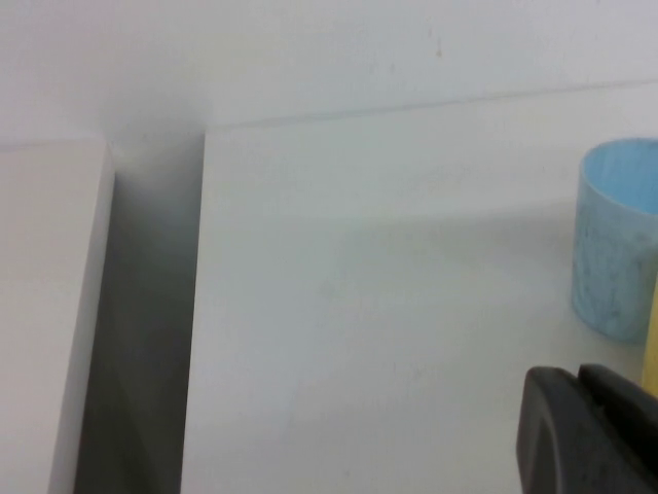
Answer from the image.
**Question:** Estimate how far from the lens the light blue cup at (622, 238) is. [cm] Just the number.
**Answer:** 30.0

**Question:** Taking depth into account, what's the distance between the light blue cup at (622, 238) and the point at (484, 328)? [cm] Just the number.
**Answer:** 9.2

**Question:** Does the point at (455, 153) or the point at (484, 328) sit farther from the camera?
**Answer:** point at (455, 153)

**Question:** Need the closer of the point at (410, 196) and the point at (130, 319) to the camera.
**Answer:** point at (410, 196)

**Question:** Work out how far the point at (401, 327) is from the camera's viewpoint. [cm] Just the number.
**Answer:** 36.2

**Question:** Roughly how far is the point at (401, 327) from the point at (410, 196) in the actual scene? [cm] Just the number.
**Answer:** 14.4

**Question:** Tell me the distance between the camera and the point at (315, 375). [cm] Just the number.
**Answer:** 33.8

